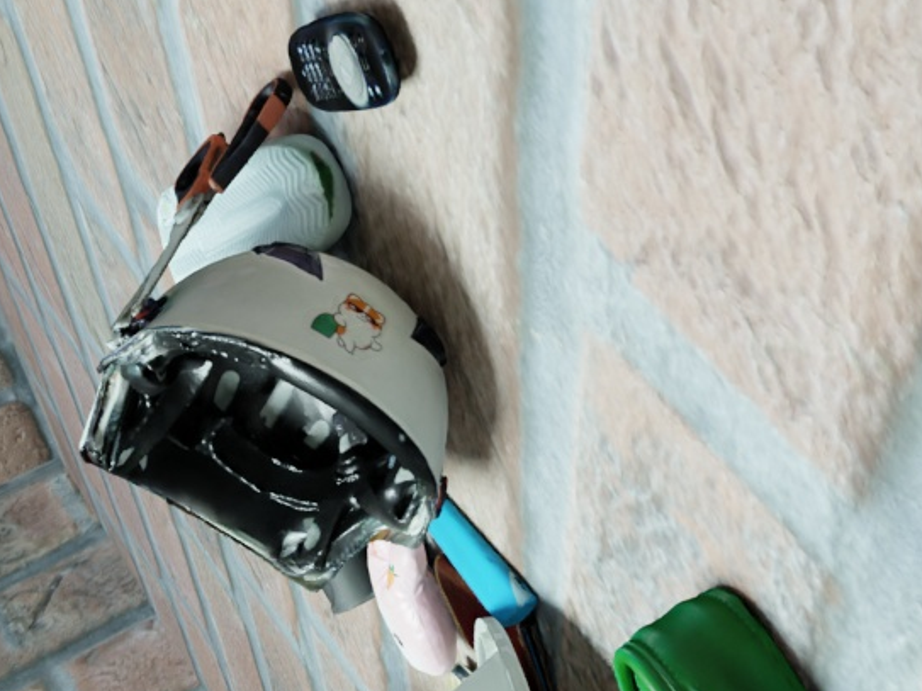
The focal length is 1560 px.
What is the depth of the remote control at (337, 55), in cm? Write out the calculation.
Edge pixels: (289, 60), (399, 60)
Real size across the line of sight ≈ 6.0 cm
Size in the image = 399 − 289 = 110 px
Depth = focal length × real size ÷ size in the image = 1560 × 6.0 ÷ 110 = 85.1 cm
